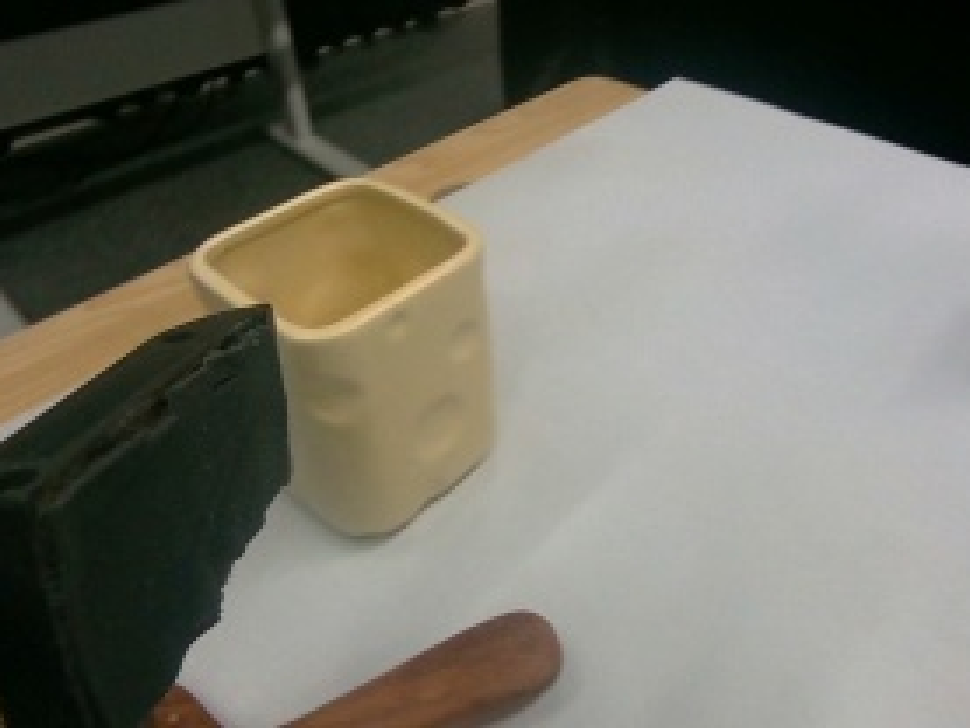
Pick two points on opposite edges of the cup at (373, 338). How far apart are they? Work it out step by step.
Actual size ≈ 12.9 cm
Edge pixels: (305, 193), (443, 488)
Size in the image = sqrt((443 - 305)^2 + (488 - 193)^2) = 326 px
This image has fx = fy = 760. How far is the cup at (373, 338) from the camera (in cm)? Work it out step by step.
Depth = focal length * actual size / size in the image = 760 * 12.9 / 326 = 30.1 cm
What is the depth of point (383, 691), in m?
0.240
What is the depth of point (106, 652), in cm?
6.2
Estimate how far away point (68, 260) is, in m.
1.515
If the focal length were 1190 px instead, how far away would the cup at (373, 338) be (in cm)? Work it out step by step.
Depth = focal length * actual size / size in the image = 1190 * 12.9 / 326 = 47.1 cm
